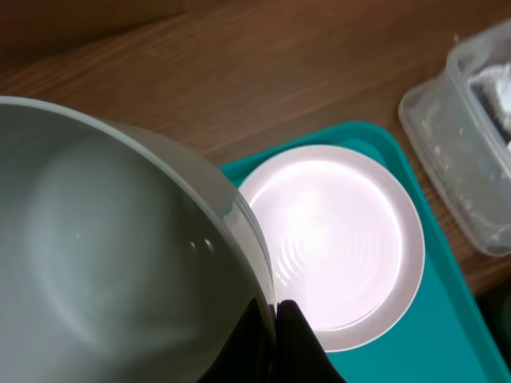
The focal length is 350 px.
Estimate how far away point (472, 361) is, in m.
0.319
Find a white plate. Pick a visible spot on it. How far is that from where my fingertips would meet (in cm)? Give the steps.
Where the fingertips would meet: pixel (270, 315), depth ≈ 9.5 cm
White plate: pixel (332, 206), depth ≈ 33.3 cm
Ahead = object depth - fingertip depth = 33.3 - 9.5 = 23.8 cm
Right of the fingertips ≈ 5.8 cm
Down from the fingertips ≈ -2.0 cm
Straight-line distance = √(ahead² + right² + down²) = √(23.8² + 5.8² + (-2.0)²) = 24.6 cm
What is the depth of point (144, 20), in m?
0.367
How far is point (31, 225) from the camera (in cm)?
11.4
